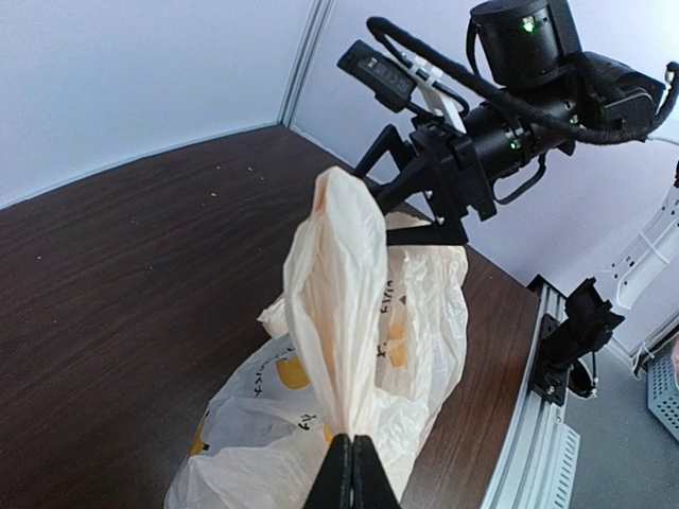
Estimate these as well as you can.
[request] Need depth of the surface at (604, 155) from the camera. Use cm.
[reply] Close to 51.7 centimeters.
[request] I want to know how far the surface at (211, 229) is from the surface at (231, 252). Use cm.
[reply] roughly 5.2 centimeters
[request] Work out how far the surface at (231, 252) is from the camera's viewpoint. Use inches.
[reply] Maybe 17.8 inches.
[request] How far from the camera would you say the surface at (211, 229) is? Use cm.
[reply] 46.9 centimeters or so.
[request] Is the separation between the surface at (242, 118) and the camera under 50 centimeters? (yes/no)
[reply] no
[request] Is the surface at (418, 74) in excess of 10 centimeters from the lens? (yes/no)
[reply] yes
